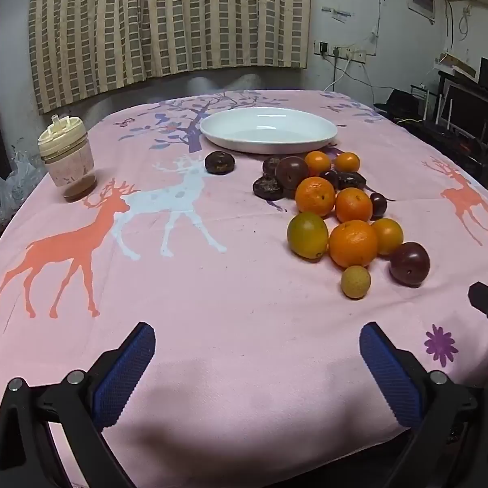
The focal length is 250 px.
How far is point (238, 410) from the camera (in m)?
0.126
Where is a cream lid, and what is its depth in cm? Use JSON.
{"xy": [67, 130], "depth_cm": 23.9}
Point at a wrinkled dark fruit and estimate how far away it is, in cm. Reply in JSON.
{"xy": [409, 260], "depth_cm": 18.2}
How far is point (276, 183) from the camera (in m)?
0.281
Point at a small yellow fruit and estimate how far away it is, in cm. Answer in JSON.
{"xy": [355, 280], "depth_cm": 18.1}
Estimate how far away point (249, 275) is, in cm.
20.8
